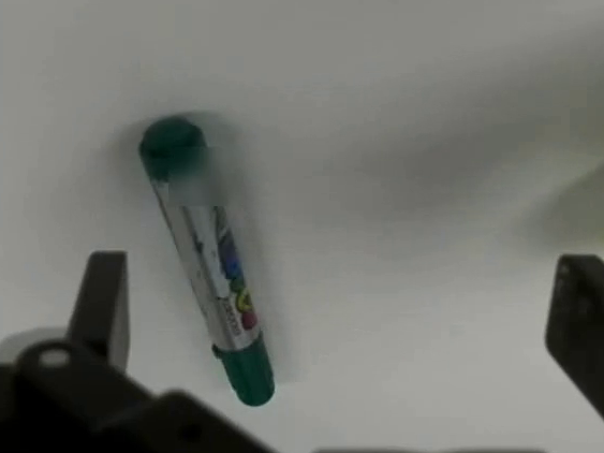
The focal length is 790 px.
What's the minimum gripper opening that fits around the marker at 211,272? ~1.9 centimetres
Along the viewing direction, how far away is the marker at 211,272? ~24.9 centimetres
